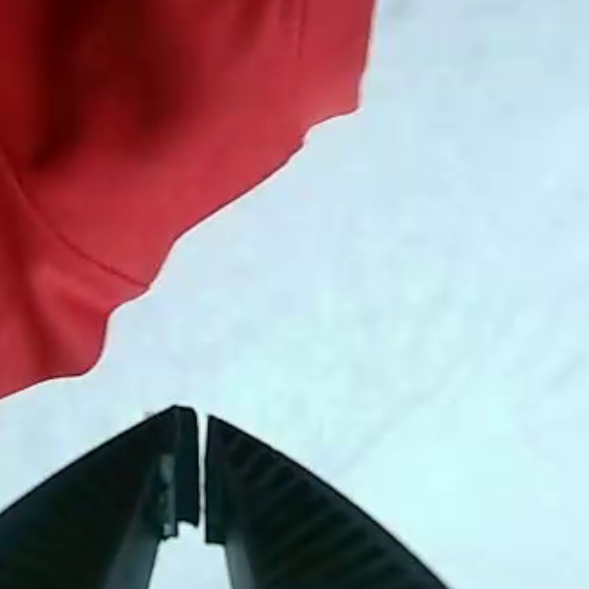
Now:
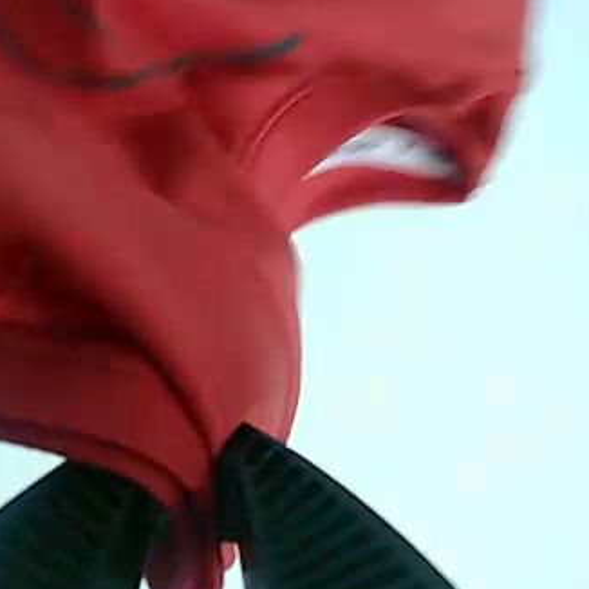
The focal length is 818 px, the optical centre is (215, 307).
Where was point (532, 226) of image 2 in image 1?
out of view
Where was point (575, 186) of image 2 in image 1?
out of view
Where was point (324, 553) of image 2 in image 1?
on the gripper
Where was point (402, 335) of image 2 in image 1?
out of view
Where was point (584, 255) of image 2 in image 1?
out of view
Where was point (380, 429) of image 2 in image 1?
out of view
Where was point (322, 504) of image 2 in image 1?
on the gripper
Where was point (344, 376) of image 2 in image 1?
out of view
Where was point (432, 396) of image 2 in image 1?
out of view
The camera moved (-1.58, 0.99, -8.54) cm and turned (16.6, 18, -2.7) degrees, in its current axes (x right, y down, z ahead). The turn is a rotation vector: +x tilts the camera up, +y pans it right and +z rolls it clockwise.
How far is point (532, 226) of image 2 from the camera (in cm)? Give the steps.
Same point in image 1: out of view, so can't triangulate
Estimated depth ≈ 32.8 cm
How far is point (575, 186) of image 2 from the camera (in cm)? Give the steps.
Same point in image 1: out of view, so can't triangulate
Estimated depth ≈ 33.2 cm
